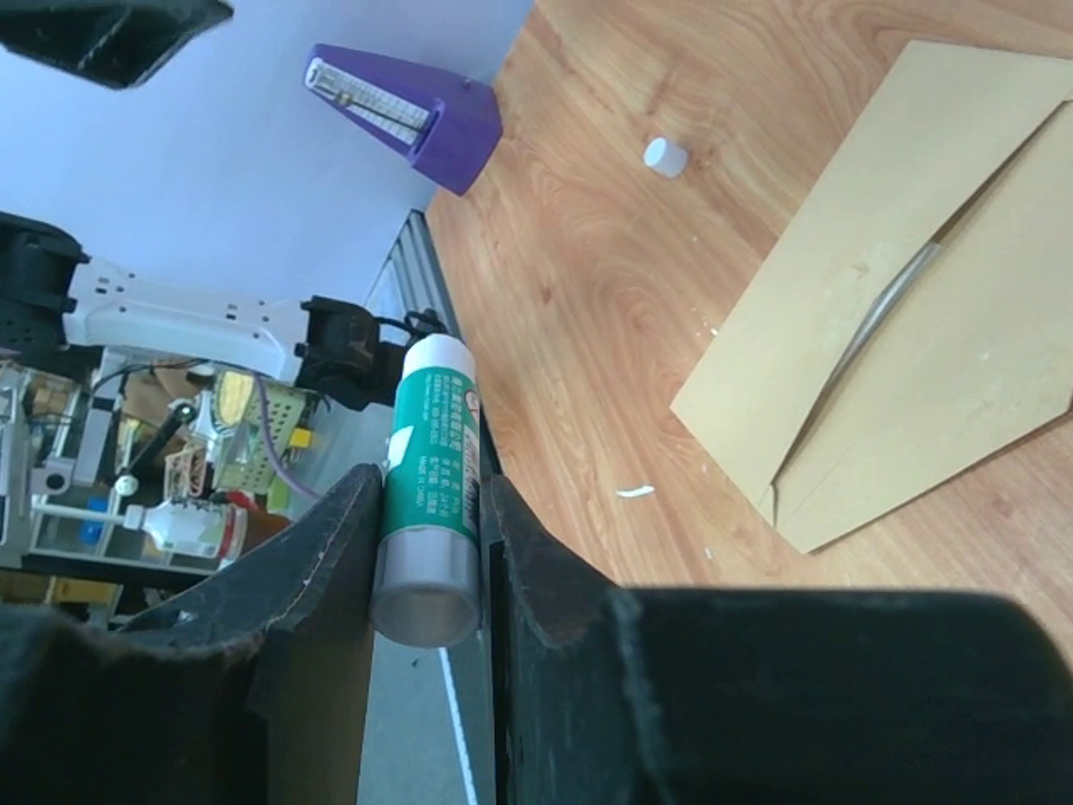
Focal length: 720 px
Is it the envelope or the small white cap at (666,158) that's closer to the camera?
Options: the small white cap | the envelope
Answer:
the envelope
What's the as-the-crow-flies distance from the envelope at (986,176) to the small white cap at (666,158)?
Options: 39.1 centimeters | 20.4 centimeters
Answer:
20.4 centimeters
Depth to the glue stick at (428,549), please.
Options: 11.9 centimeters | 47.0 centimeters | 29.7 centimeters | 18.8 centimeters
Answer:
11.9 centimeters
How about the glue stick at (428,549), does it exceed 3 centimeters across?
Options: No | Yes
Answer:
No
